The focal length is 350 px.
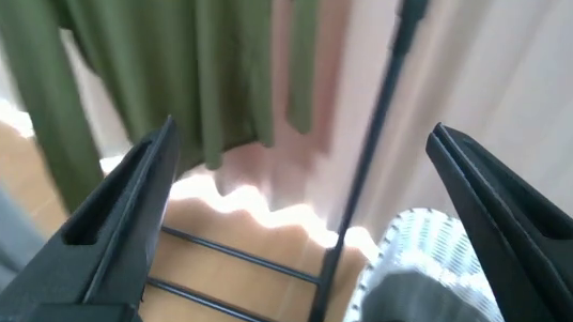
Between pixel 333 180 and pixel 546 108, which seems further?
pixel 333 180

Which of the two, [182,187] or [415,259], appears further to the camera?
[182,187]

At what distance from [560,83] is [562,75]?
17mm

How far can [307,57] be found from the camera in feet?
2.041

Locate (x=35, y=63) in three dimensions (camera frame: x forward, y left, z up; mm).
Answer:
(465, 347, 135)

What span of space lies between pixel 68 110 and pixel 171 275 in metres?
0.463

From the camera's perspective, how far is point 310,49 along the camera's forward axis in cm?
61.4

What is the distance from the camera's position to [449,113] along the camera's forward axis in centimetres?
69.7

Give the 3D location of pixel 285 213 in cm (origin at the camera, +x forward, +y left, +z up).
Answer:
(95.6, 0.1, -14.2)

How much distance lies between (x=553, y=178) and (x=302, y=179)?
0.563m

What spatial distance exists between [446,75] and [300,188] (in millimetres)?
461

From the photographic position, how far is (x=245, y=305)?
801mm

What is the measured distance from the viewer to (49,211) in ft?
2.976

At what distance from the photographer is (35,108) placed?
0.501 m

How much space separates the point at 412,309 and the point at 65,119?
680 mm

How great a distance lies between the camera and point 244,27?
1.780 ft

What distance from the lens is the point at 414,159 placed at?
2.603ft

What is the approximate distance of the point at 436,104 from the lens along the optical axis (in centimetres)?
69.0

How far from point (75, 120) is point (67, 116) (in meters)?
0.015

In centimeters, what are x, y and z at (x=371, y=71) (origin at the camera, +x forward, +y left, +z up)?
(67.3, -16.6, 17.6)

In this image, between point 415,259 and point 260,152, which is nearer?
point 415,259
